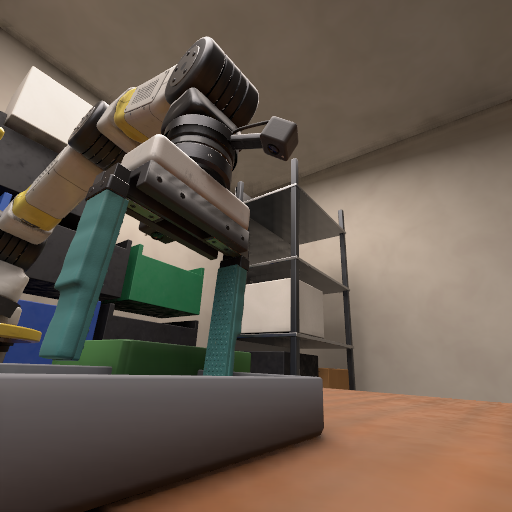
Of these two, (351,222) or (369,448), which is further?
(351,222)

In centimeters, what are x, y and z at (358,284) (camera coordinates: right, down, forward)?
(103.2, 28.7, 297.4)

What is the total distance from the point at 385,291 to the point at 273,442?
292.9 centimetres

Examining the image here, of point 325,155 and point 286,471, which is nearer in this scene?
point 286,471

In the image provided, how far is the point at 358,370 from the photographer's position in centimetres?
272.3

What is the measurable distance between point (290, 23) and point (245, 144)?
8.202ft

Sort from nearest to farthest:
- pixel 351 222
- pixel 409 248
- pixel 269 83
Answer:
pixel 269 83
pixel 409 248
pixel 351 222

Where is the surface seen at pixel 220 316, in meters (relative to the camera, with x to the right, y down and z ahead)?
(-0.031, 0.053, 0.257)

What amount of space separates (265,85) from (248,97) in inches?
106.73

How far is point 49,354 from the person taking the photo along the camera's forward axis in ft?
0.479

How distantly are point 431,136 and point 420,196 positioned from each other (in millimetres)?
668

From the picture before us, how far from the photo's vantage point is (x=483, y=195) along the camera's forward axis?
8.384 feet

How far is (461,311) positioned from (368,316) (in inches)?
29.12

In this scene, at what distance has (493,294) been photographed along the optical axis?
230.5 cm

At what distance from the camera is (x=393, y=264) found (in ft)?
9.282

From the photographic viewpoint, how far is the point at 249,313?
200.3 cm

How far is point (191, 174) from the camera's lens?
225 millimetres

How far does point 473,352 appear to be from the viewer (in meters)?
2.269

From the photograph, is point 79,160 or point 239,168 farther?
point 239,168

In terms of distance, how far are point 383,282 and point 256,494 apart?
9.848 feet

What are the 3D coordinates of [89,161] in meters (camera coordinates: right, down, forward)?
(-0.319, -0.181, 0.566)

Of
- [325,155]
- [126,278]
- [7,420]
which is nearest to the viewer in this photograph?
[7,420]

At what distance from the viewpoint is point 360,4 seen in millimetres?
2027
